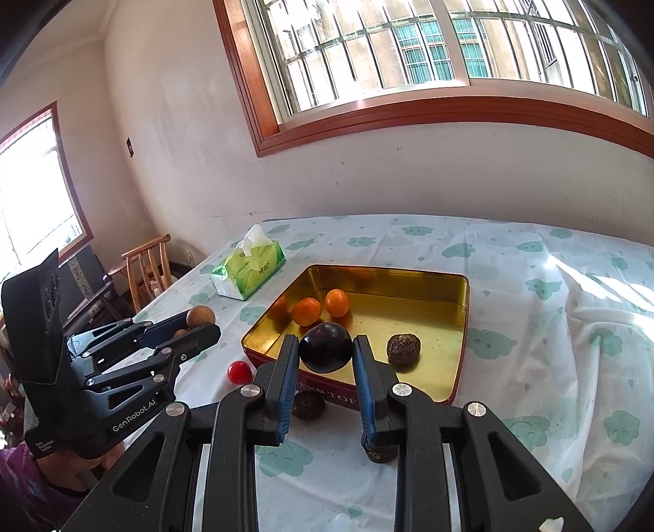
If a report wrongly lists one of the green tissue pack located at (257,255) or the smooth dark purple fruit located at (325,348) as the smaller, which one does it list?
the green tissue pack
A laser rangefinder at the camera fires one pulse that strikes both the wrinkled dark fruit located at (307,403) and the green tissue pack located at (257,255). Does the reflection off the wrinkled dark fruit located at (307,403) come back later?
no
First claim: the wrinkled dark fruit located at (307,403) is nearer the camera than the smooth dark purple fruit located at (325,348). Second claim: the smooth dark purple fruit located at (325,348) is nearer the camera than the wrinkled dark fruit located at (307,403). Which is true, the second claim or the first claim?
the second claim
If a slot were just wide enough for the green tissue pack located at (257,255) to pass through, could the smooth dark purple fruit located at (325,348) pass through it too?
yes
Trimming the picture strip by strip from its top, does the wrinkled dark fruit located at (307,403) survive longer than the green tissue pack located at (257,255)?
yes
